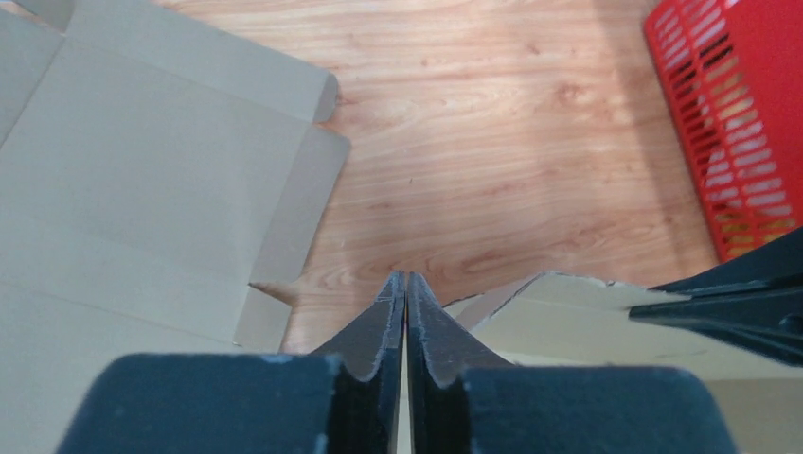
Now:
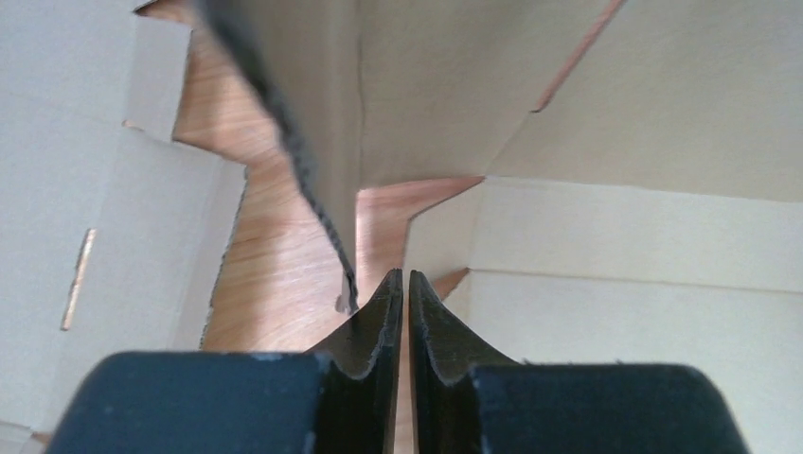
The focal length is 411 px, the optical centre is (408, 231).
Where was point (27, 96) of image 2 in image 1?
[180, 328]
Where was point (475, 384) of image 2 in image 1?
on the gripper
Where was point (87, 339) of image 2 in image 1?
out of view
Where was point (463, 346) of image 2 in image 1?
on the gripper
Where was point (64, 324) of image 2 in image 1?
out of view
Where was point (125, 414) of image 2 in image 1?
on the gripper
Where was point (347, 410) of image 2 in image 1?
on the gripper
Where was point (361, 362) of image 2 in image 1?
on the gripper
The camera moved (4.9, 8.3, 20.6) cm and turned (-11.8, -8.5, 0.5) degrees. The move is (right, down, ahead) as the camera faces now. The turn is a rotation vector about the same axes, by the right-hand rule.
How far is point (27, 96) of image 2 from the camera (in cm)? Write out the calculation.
In image 1: (180, 328)
Lens distortion: small
With the camera's turn undone = (180, 328) rotated by (11.8, 8.5, -0.5) degrees = (259, 240)
Parallax in x = 259 - 27 = 232 px
Pixels from centre = 259 - 408 = -149 px
Depth = (focal length × move right - pixels from centre × move ahead) / parallax = (411 × 4.9 - (-149) × 20.6) / 232 = (2013.9 - (-3069.4)) / 232 = 5083.3 / 232 = 21.9 cm
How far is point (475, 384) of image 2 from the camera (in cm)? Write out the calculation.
In image 1: it moves with the camera, so can't triangulate
Depth ≈ 3.4 cm
